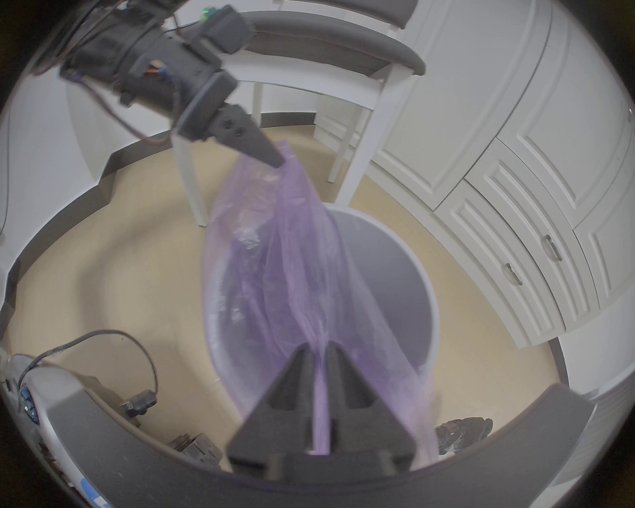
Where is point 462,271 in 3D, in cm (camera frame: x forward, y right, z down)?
(58.6, 60.6, 6.9)

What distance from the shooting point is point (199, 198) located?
0.35m

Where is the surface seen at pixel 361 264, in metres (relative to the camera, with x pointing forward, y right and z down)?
(0.254, 0.067, 0.015)

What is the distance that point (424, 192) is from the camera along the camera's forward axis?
599 mm

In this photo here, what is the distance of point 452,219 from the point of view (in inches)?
21.73

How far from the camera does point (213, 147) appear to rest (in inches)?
25.55

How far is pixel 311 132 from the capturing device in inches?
37.66

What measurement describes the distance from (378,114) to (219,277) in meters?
0.26

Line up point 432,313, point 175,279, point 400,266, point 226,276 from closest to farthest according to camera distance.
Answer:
point 226,276, point 432,313, point 400,266, point 175,279

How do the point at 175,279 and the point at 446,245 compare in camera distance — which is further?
the point at 446,245

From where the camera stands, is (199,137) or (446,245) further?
(446,245)

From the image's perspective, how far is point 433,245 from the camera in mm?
617

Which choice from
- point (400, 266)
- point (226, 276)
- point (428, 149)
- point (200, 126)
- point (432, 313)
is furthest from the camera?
point (428, 149)

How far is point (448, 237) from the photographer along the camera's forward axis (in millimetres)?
599

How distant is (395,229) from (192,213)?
0.69m

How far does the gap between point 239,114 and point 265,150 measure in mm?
34

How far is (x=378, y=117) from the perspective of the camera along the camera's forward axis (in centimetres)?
18.2

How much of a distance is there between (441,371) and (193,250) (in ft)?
2.38

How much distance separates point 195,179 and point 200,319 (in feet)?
0.99

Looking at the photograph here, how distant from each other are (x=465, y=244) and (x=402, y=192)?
1.118 ft

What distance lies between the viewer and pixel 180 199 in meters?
0.45

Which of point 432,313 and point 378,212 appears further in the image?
point 378,212

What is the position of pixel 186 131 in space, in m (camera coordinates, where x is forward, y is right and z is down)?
(0.076, -0.083, -0.078)
